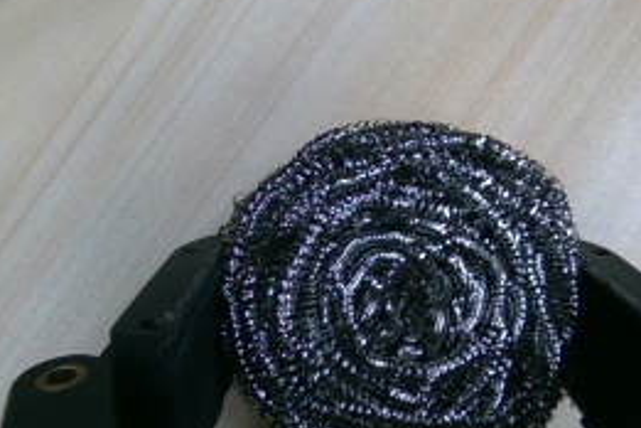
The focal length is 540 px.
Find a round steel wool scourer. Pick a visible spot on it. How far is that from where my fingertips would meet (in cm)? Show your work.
Where the fingertips would meet: pixel (387, 274), depth ≈ 11.4 cm
Round steel wool scourer: pixel (401, 239), depth ≈ 7.9 cm
Forward = object depth - fingertip depth = 7.9 - 11.4 = -3.5 cm
Right of the fingertips ≈ -0.1 cm
Down from the fingertips ≈ -0.7 cm
Distance = sqrt(forward^2 + right^2 + down^2) = sqrt((-3.5)^2 + (-0.1)^2 + (-0.7)^2) = 3.6 cm
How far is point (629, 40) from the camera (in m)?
0.124
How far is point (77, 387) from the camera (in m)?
0.064
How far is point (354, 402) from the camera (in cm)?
7.7
